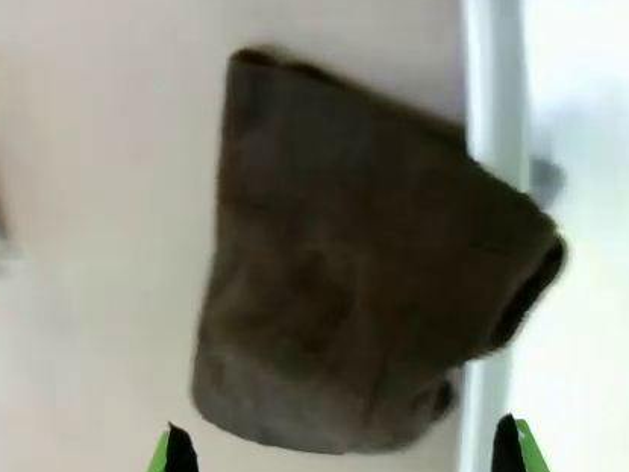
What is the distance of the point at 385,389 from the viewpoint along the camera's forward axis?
7.03 inches

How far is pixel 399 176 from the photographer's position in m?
0.18

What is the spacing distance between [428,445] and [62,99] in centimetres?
24.9

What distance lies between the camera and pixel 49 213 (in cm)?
28.5

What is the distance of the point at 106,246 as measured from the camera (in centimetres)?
27.7

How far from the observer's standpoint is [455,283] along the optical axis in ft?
0.55

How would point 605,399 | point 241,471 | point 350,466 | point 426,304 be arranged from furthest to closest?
1. point 241,471
2. point 350,466
3. point 605,399
4. point 426,304

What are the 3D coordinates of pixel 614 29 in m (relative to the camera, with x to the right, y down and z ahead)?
(0.099, -0.070, 0.157)

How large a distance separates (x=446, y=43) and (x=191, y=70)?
10.5 centimetres

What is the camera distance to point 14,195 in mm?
293

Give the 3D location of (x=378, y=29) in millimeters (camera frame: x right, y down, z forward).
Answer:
(23, -75, 190)

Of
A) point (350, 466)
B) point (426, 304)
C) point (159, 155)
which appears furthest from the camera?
point (350, 466)

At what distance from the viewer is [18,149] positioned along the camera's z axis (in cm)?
27.9

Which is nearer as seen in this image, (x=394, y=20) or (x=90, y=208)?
(x=394, y=20)

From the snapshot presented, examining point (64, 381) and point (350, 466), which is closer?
point (350, 466)

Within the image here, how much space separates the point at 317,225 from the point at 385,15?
79mm

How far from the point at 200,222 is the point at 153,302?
0.06 metres

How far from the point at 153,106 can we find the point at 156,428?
0.20m

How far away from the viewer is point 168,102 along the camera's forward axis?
232 mm

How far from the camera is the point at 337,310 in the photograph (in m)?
0.19

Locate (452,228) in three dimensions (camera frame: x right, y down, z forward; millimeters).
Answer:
(43, -3, 169)

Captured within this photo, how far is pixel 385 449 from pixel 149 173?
0.16m
